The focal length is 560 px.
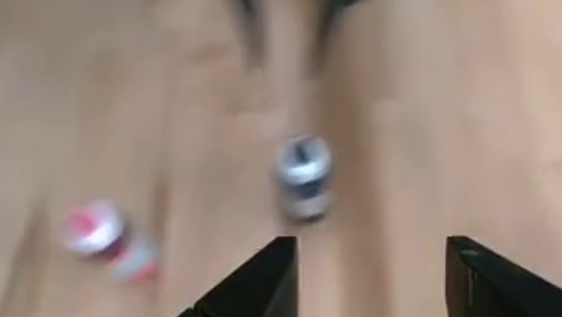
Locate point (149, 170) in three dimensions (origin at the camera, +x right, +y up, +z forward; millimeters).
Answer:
(-109, -10, 474)

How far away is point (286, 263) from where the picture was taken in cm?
9.1

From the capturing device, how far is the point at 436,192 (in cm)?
44.2

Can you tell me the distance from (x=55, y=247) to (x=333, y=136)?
0.24 meters

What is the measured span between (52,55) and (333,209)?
0.996 ft

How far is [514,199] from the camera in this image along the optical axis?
1.419 ft

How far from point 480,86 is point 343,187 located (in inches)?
6.13

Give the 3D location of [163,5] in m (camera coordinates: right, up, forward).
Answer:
(-0.113, 0.148, 0.546)

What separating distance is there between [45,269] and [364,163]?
0.27 m

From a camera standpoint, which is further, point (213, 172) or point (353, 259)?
point (213, 172)

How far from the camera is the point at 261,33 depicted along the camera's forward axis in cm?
52.3

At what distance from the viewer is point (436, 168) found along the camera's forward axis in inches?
17.72

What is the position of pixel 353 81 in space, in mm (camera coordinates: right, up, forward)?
(66, 69, 492)

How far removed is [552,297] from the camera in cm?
7.4

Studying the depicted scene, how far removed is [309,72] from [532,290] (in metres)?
0.43

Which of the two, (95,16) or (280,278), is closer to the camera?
(280,278)

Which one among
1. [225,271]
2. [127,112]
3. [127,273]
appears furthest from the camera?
[127,112]

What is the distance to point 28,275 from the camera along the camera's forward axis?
0.45m

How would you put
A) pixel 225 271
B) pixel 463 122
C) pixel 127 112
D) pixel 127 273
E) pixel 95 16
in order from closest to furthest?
pixel 127 273 → pixel 225 271 → pixel 463 122 → pixel 127 112 → pixel 95 16

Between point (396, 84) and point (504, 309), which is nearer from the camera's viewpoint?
point (504, 309)

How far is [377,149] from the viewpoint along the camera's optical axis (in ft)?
1.52

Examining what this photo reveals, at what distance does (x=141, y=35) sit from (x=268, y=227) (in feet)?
0.75

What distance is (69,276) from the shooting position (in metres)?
0.44
